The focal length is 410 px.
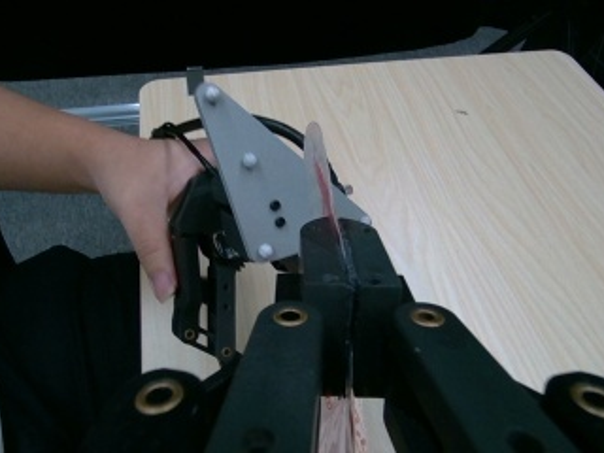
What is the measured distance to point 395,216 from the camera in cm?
40.4

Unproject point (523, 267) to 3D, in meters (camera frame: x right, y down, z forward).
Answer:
(0.207, 0.038, 0.382)

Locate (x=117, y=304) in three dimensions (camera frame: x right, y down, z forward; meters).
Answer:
(-0.185, 0.079, 0.408)

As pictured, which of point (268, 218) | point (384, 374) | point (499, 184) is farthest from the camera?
point (499, 184)

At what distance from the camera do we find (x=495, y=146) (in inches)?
18.42

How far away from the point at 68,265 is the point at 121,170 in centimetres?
24.4

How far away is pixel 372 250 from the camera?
0.097 metres

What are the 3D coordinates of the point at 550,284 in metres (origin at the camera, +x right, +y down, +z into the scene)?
(0.227, 0.053, 0.373)

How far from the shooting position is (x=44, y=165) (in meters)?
0.266

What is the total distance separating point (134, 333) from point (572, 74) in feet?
2.096

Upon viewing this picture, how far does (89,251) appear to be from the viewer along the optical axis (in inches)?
41.46

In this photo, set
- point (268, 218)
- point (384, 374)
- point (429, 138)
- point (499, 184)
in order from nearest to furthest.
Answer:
point (384, 374), point (268, 218), point (499, 184), point (429, 138)

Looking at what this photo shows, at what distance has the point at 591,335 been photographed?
1.144ft

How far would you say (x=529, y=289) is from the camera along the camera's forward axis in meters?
0.369

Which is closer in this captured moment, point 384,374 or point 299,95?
point 384,374

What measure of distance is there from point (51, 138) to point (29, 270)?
226 mm

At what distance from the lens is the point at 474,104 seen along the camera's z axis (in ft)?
1.661

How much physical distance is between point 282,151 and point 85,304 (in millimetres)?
324

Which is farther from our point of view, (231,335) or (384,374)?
(231,335)

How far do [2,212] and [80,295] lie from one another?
2.993 feet

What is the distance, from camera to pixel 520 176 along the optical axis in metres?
0.445

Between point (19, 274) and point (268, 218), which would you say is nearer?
point (268, 218)

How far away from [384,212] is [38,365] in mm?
348
